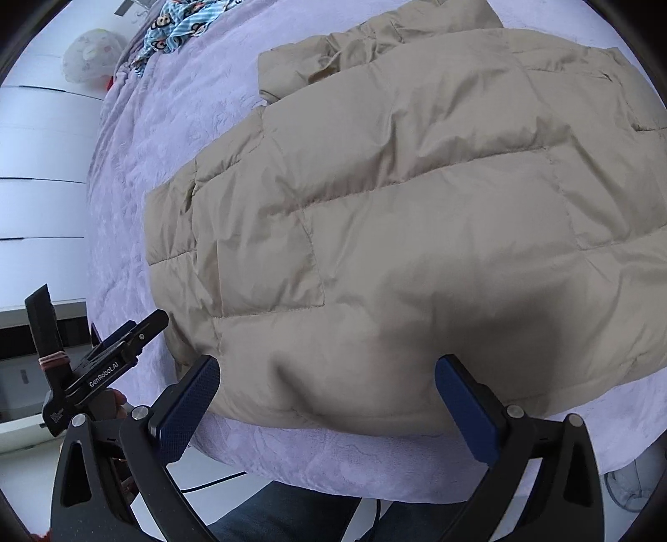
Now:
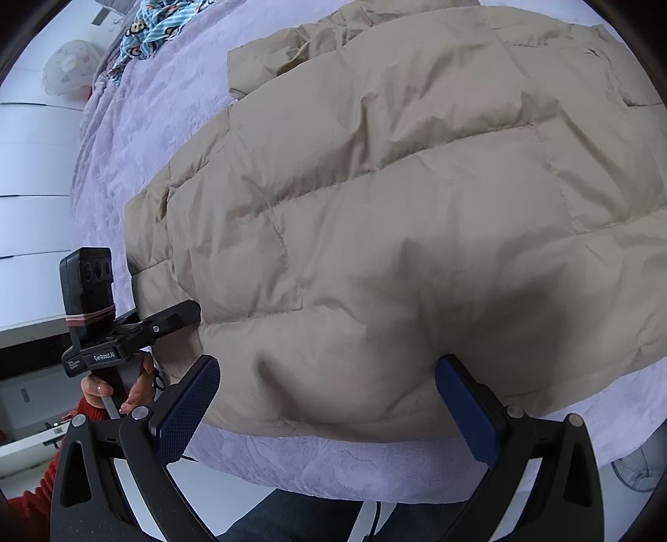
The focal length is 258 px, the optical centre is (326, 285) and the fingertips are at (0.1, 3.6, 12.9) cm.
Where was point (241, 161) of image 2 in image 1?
[275, 163]
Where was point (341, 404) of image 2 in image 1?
[352, 398]
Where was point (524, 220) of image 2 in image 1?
[533, 235]
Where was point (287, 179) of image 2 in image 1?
[319, 183]
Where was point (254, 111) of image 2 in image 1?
[288, 116]
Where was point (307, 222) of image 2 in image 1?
[335, 225]
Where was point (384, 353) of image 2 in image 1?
[397, 352]
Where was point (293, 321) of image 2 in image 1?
[314, 317]
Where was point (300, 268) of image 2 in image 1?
[325, 267]
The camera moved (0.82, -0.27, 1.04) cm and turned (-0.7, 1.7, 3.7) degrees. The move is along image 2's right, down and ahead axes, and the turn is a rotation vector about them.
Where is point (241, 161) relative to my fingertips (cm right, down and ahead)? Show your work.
Same point in image 1: (275, 163)
Lens distortion: too large to triangulate
Depth ≈ 13.1 cm
Right of the camera ≈ -4.9 cm
Down from the camera ≈ -7.2 cm
Offset = (right, down, depth) − fingertips = (-4.9, -7.2, 13.1) − (0.1, 3.6, 12.9) = (-5.0, -10.8, 0.2) cm
Between the fingers? no
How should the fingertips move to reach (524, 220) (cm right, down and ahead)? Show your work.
Same point in image 1: (533, 235)
Lens distortion: too large to triangulate
Depth ≈ 8.2 cm
Right of the camera ≈ 8.4 cm
Down from the camera ≈ -2.8 cm
Offset = (right, down, depth) − fingertips = (8.4, -2.8, 8.2) − (0.1, 3.6, 12.9) = (8.3, -6.4, -4.7) cm
Between the fingers? no
